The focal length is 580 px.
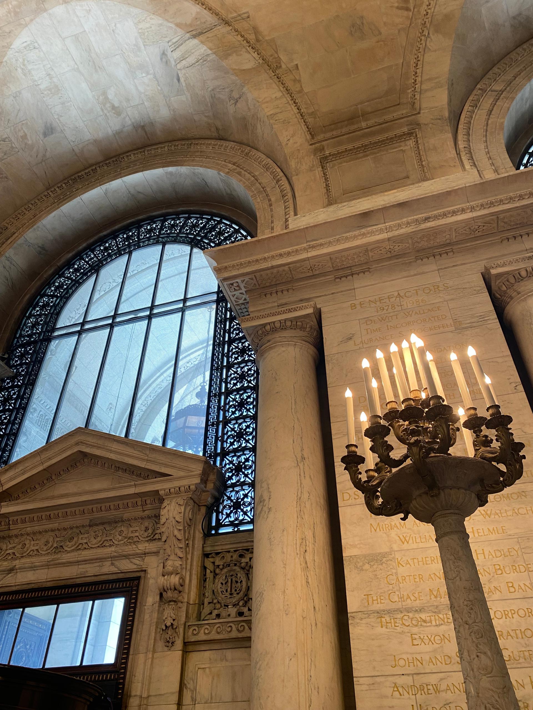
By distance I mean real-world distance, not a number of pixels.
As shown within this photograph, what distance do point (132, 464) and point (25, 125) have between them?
6.29m

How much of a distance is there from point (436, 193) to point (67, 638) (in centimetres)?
599

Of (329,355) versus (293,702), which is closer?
(293,702)

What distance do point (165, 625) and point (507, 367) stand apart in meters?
3.98

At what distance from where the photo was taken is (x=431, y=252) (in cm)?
623

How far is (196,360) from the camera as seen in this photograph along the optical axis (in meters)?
8.35

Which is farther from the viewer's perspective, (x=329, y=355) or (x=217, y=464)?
(x=217, y=464)

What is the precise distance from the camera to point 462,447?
475 cm

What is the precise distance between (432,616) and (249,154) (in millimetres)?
7075

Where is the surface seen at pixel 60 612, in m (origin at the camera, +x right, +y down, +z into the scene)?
(-2.16, 2.70, 6.10)

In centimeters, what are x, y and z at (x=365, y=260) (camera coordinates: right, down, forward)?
(109, -103, 639)

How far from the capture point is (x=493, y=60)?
796 cm

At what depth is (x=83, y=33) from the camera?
8656 millimetres

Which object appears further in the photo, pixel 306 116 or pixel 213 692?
pixel 306 116

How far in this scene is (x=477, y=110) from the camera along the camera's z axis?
7.72 m

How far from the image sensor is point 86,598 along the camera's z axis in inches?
240

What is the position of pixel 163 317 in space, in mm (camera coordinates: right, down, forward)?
(-1605, -580, 9109)

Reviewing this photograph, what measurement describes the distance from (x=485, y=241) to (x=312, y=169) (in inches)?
107

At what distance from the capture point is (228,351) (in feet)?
27.1

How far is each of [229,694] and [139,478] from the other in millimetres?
2537

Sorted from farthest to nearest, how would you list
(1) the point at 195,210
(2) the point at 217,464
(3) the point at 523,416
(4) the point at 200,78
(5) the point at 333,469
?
(1) the point at 195,210
(4) the point at 200,78
(2) the point at 217,464
(5) the point at 333,469
(3) the point at 523,416

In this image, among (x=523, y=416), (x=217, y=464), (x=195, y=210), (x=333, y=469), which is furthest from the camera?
(x=195, y=210)

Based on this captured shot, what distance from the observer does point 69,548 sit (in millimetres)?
6512
